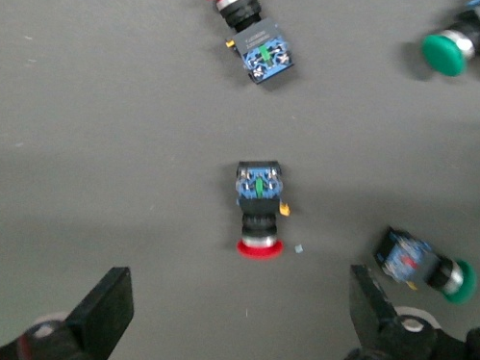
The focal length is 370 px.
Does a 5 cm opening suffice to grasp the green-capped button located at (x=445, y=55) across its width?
Yes.
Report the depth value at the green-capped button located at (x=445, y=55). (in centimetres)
29 cm.
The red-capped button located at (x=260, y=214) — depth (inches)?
12 in.
